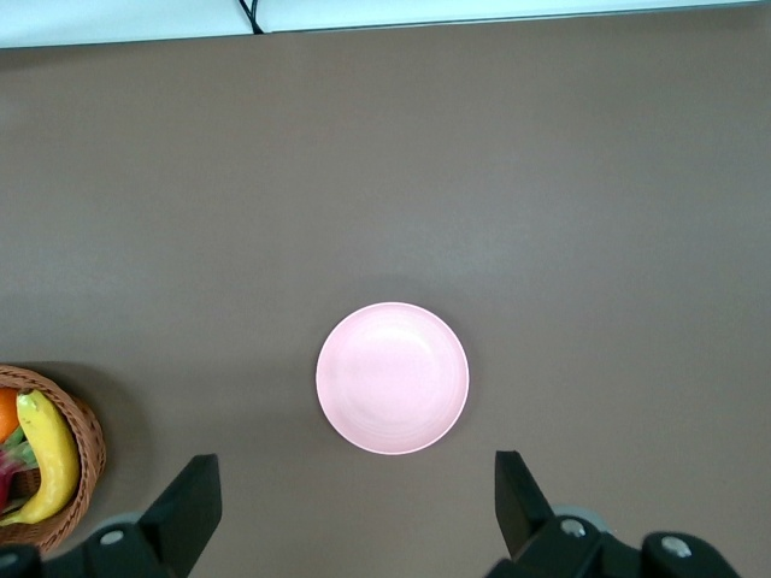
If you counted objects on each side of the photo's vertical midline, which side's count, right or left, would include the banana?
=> Left.
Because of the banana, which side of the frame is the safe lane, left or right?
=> Right.
